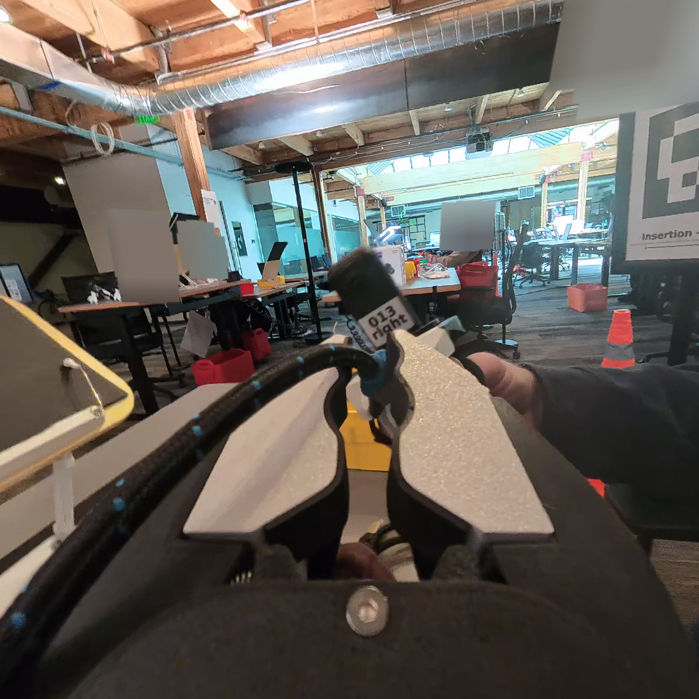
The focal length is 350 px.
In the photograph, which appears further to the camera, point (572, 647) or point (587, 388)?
point (587, 388)

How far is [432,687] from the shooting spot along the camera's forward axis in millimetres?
40

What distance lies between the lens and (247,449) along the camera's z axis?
3.12 inches

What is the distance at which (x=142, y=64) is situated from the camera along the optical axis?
3.880m

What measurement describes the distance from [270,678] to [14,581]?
0.553 meters

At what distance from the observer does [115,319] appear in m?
2.482

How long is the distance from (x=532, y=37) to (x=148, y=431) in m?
4.615

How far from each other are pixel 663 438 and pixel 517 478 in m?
0.296

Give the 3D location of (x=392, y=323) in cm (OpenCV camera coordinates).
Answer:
(3.7, -1.9, 29.7)

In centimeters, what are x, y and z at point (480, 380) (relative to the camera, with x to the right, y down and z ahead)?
(8.7, 2.2, 22.7)

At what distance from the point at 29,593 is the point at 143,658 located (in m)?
0.021

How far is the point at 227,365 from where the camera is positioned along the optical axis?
9.666 ft

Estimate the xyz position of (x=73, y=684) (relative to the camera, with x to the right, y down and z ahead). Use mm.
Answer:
(-35, 44, 46)

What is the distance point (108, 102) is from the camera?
3781mm

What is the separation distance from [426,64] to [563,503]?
4.715 meters

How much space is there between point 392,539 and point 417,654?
1.213ft

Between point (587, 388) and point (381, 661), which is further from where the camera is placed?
point (587, 388)

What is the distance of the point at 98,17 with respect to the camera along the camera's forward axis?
11.261 feet

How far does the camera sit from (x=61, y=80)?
327.0cm

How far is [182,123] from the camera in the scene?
4.337 metres
